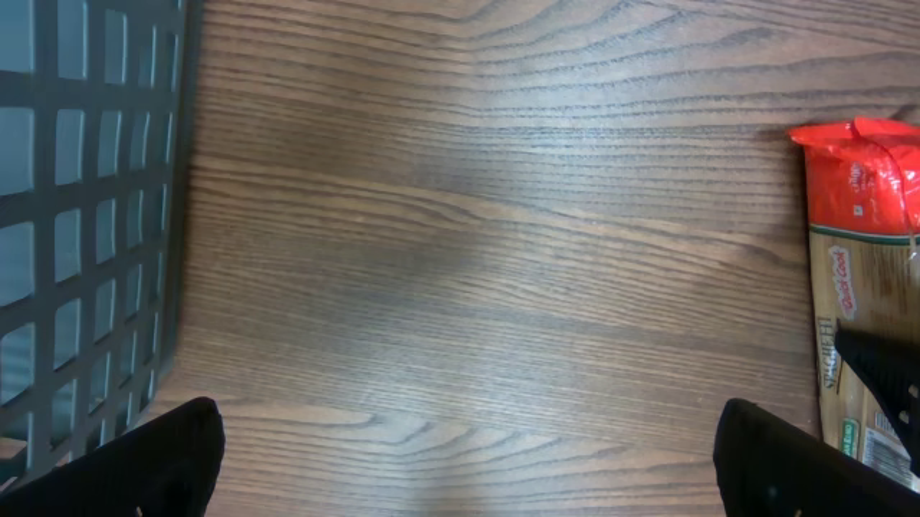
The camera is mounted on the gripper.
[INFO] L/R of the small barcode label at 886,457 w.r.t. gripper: right
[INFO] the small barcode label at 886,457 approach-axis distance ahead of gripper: 12.7 cm
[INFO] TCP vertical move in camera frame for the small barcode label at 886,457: down
